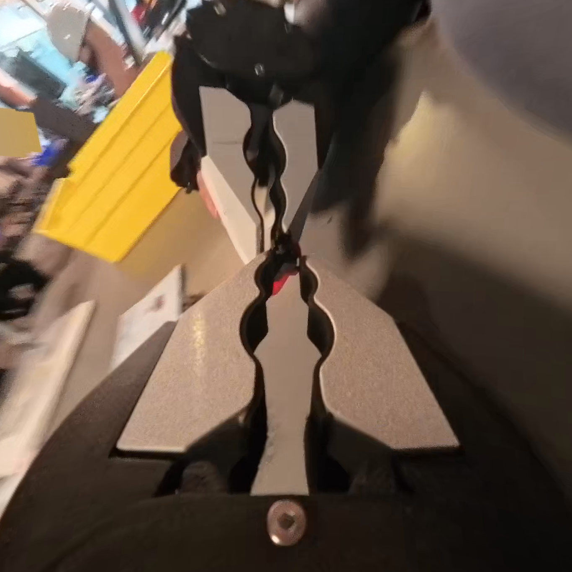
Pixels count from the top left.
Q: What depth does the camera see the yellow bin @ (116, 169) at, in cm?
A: 43.2
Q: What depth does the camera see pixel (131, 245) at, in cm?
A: 50.1
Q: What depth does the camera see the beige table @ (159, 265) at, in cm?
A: 40.5
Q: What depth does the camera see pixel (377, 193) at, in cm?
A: 22.1
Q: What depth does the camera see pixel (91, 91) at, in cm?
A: 314.2
